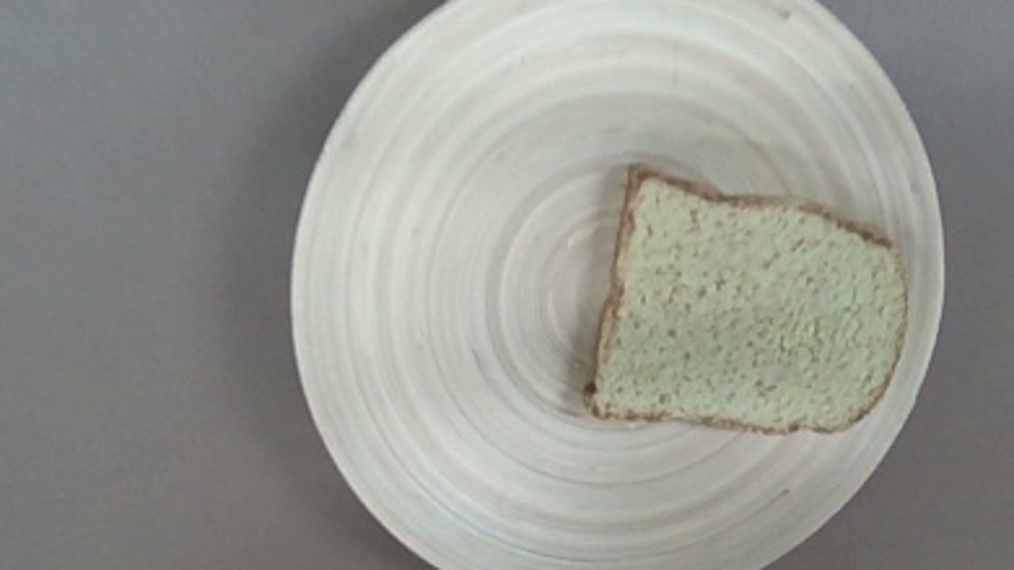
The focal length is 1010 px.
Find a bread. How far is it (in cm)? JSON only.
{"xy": [755, 307], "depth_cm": 47.1}
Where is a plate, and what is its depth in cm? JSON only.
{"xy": [462, 203], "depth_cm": 44.1}
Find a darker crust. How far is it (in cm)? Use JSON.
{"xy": [641, 172], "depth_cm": 44.9}
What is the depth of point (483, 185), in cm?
44.2
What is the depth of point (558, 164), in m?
0.451
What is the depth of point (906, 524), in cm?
57.4
